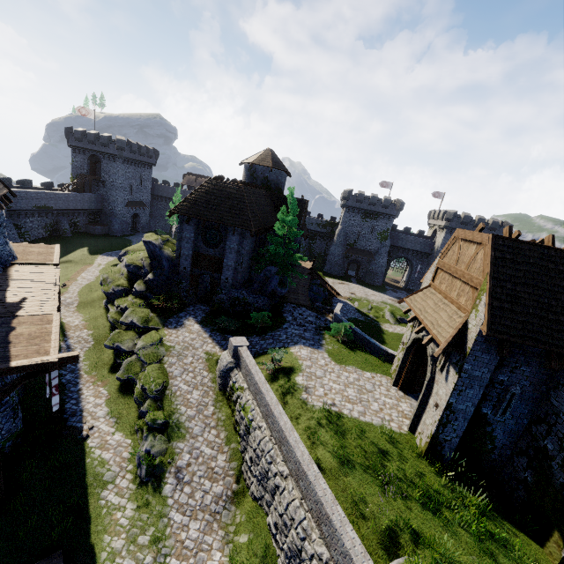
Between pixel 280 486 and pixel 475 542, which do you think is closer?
pixel 475 542

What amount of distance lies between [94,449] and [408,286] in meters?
61.0

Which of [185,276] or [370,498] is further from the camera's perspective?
[185,276]

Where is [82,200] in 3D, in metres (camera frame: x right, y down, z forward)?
(-34.26, -13.99, 48.41)

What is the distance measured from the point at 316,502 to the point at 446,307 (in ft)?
29.7

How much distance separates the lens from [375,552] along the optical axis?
841cm

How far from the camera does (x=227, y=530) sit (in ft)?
38.0

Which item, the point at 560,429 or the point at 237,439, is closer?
the point at 560,429

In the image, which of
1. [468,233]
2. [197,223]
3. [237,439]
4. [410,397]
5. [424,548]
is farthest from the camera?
[197,223]

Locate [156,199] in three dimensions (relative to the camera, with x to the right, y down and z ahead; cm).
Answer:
(-2933, -1925, 6588)

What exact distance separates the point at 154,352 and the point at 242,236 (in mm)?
10742

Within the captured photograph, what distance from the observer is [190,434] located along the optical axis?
1438 cm

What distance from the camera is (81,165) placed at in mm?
51781

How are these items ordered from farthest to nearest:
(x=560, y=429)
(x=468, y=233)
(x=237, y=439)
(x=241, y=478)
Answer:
(x=237, y=439), (x=241, y=478), (x=468, y=233), (x=560, y=429)

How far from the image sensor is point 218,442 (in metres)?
14.5

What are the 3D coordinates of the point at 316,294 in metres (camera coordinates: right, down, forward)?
(3.71, 1.36, 30.03)

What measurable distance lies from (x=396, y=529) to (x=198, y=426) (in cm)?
1005

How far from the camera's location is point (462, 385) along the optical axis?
10.4 meters

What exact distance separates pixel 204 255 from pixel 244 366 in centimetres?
1162

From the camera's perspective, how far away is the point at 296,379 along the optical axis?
15172mm

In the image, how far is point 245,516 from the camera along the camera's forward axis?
11.7 metres

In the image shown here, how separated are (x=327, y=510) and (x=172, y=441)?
8.55 metres

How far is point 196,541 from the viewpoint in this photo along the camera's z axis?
432 inches
